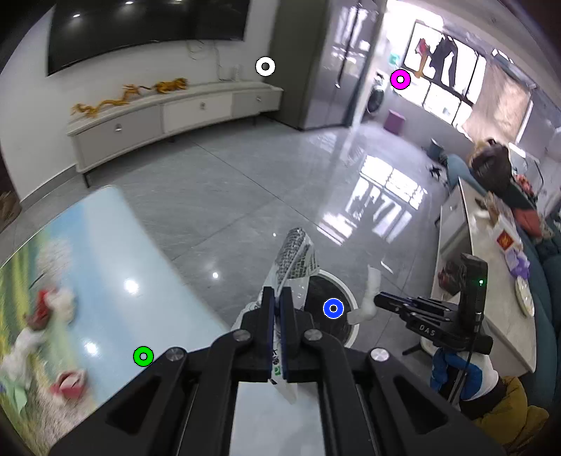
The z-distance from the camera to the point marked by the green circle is 178 mm.
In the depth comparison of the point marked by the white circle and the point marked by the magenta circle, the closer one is the point marked by the white circle.
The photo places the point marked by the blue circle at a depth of 563 mm.
